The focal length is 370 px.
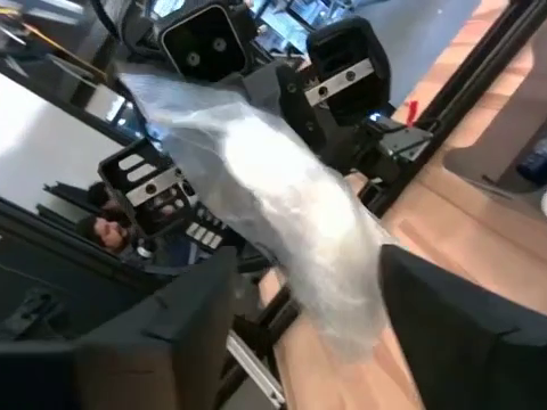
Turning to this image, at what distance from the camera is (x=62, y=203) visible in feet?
12.604

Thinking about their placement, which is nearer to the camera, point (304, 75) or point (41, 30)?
point (304, 75)

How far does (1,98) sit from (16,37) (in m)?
0.610

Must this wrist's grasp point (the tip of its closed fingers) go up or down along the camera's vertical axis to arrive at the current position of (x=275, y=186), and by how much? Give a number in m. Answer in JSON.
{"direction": "up", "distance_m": 0.024}

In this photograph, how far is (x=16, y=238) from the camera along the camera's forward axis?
1.651ft

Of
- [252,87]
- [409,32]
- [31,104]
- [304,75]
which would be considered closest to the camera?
[252,87]

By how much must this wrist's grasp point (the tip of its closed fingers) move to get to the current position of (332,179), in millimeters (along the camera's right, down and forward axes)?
(8, -27, 17)

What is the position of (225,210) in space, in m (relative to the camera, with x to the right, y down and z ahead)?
(-0.018, 0.002, 0.138)

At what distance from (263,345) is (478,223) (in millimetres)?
403

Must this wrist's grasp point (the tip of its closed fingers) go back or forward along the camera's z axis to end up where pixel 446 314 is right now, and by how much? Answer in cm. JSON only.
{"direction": "back", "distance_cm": 3.1}

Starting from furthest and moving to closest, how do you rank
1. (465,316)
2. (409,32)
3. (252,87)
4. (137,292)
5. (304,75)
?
(409,32), (137,292), (304,75), (252,87), (465,316)

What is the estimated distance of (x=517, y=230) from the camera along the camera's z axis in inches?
15.37

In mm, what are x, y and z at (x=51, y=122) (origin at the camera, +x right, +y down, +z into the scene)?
(-2205, -822, 3704)

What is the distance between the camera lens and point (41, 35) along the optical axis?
3.704 metres

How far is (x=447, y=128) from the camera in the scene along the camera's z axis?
561 millimetres

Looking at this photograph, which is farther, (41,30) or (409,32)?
(41,30)

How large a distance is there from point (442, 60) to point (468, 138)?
0.772ft

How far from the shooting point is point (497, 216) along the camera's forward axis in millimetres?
420

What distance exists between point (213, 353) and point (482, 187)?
401 millimetres

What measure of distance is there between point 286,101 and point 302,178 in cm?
9.9

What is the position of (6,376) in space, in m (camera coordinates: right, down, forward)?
(-0.026, 0.017, 0.036)

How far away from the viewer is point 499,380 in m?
0.062

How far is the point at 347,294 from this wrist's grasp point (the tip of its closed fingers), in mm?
15

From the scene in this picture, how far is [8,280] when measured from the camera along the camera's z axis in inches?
107.01

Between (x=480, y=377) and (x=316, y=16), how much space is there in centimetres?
459.3

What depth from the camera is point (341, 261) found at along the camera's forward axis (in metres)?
0.115

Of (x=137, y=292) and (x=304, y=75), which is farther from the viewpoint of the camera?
(x=137, y=292)
